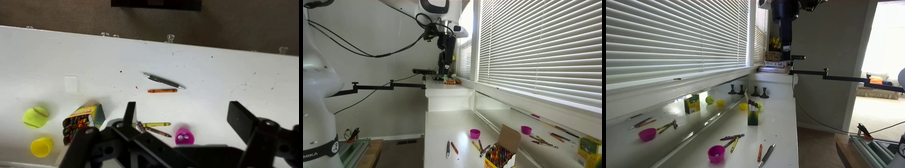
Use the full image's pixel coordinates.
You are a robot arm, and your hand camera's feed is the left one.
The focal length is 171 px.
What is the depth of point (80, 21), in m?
1.425
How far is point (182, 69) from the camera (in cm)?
51.8
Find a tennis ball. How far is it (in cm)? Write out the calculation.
Position in the image: (35, 117)
Edges: (35, 107), (35, 128)
Apparent size = 128 - 107 = 21 px
Actual size: about 6.3 cm
Depth = focal length * actual size / apparent size = 171 * 6.3 / 21 = 51.3 cm
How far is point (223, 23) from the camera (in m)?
1.386
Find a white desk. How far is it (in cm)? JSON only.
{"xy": [210, 77], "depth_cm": 52.3}
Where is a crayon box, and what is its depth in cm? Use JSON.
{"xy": [99, 115], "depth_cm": 51.1}
